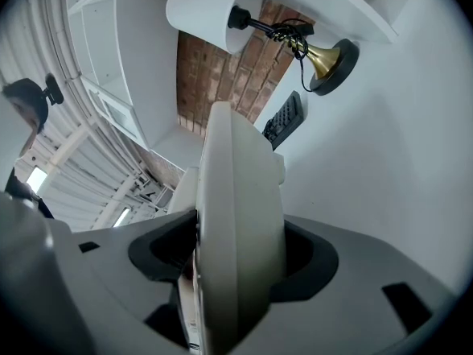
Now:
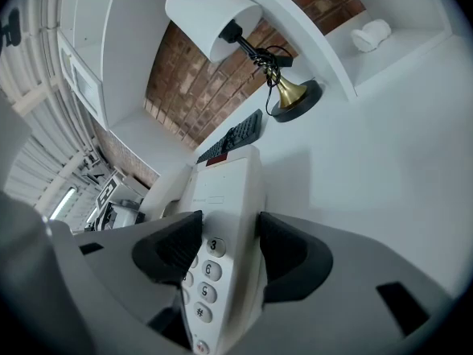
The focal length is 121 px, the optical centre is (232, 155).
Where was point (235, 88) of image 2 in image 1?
[262, 78]
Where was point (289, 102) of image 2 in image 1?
[327, 69]
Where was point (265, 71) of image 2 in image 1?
[289, 44]
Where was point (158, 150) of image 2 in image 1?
[200, 159]
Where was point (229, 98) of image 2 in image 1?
[259, 91]
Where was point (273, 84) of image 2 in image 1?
[303, 56]
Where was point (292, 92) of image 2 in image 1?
[326, 58]
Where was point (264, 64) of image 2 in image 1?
[285, 37]
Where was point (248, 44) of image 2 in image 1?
[261, 24]
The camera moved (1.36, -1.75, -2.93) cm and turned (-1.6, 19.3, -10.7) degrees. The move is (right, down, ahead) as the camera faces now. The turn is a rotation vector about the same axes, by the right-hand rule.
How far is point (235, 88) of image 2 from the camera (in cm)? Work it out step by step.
Same point in image 1: (262, 78)
Lens distortion: too large to triangulate
Depth: about 47.5 cm
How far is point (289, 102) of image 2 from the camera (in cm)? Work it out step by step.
Same point in image 1: (327, 69)
Lens distortion: too large to triangulate
Depth: about 24.0 cm
